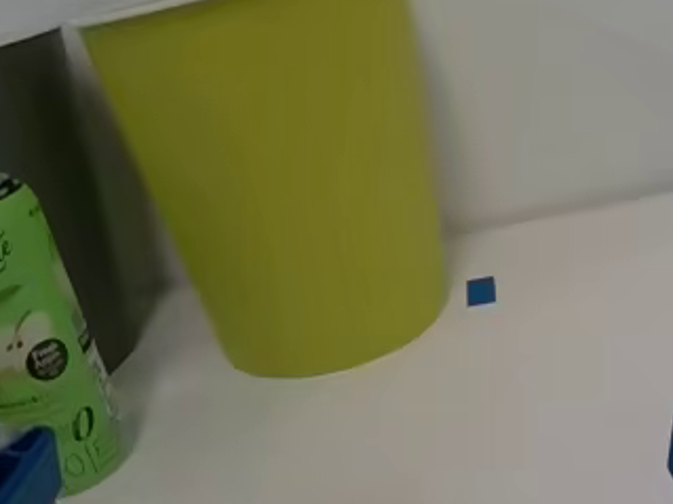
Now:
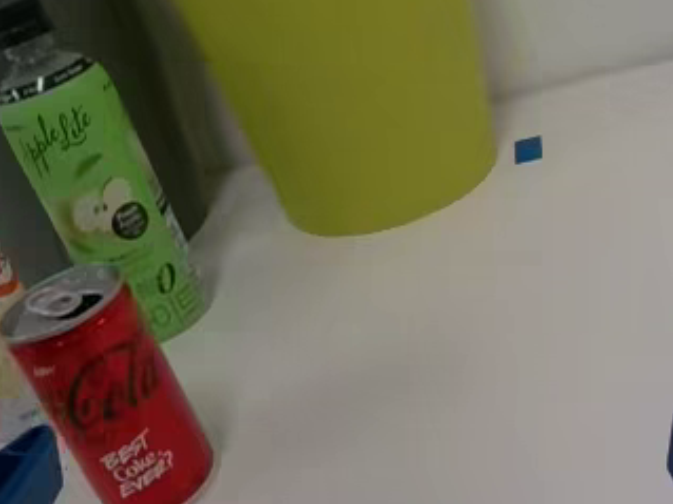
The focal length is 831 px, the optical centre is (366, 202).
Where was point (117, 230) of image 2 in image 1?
[31, 370]
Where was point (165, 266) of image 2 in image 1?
[83, 410]
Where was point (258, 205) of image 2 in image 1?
[193, 336]
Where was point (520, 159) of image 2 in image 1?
[472, 301]
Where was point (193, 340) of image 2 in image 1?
[107, 500]
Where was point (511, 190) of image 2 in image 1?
[464, 333]
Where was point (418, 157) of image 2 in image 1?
[367, 298]
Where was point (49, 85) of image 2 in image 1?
out of view
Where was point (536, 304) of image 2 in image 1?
[491, 474]
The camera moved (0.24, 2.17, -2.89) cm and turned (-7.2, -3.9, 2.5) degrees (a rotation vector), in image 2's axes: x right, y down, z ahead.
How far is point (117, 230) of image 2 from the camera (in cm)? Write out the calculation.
Same point in image 1: (31, 370)
Lens distortion: small
Without the rotation = (31, 370) rotated by (7.2, 3.9, -2.5) degrees = (105, 273)
Parallax in y = 273 − 230 = 43 px
Pixels from centre = 273 − 202 = 71 px
Depth = (focal length × move down − pixels from centre × move ahead) / parallax = (831 × 2.17 − 71 × (-2.89)) / 43 = (1803.27 − (-205.19)) / 43 = 2008.46 / 43 = 46.7 cm
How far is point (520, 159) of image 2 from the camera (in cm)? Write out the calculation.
Same point in image 1: (472, 301)
Lens distortion: small
Without the rotation = (472, 301) rotated by (7.2, 3.9, -2.5) degrees = (531, 191)
Parallax in y = 191 − 159 = 32 px
Pixels from centre = 191 − 202 = -11 px
Depth = (focal length × move down − pixels from centre × move ahead) / parallax = (831 × 2.17 − (-11) × (-2.89)) / 32 = (1803.27 − 31.79) / 32 = 1771.48 / 32 = 55.4 cm
